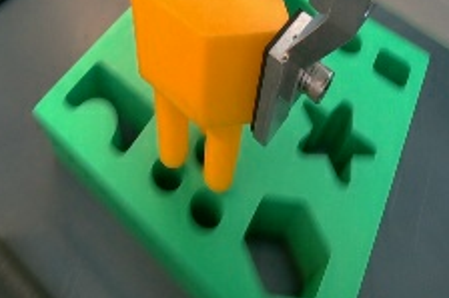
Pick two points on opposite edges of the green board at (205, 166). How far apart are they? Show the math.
Physical span ~ 24.3 cm
Edges: (35, 114), (379, 219)
Apparent span = sqrt((379 - 35)**2 + (219 - 114)**2) = 360 px
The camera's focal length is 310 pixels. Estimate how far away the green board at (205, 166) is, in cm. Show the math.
Distance from the camera = focal length * physical span / apparent span = 310 * 24.3 / 360 = 20.9 cm
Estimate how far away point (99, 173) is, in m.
0.210
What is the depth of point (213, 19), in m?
0.113
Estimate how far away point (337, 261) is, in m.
0.190
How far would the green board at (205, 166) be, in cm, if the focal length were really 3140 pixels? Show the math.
Distance from the camera = focal length * physical span / apparent span = 3140 * 24.3 / 360 = 211.9 cm
